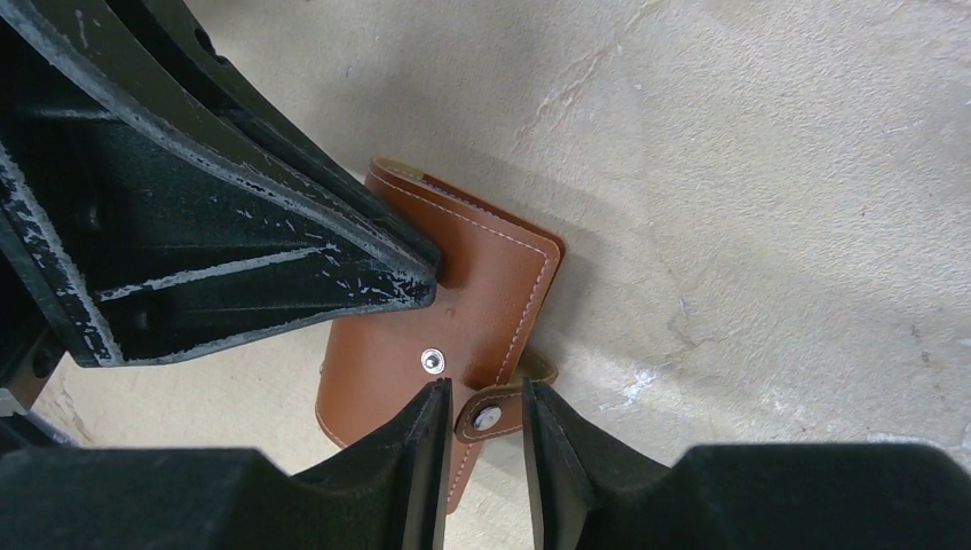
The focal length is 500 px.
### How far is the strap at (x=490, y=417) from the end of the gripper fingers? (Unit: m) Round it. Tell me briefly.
Right now, the strap at (x=490, y=417) is 0.02 metres from the gripper tips.

